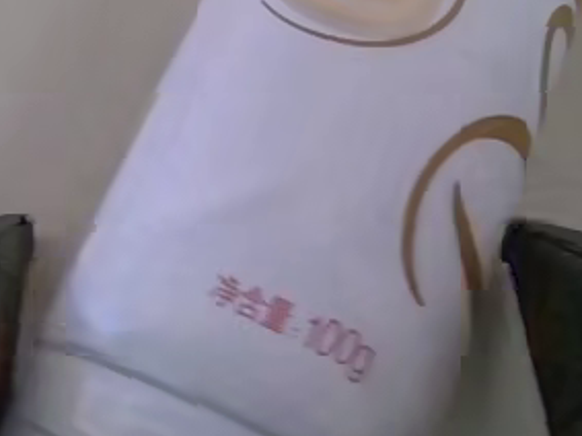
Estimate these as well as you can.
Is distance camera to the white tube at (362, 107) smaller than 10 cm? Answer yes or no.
Yes.
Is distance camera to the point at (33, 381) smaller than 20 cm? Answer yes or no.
Yes.
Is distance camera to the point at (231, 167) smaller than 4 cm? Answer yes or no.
No.
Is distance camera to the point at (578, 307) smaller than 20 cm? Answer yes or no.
Yes.
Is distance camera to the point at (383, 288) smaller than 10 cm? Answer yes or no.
Yes.
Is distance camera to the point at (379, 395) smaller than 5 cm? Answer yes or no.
No.
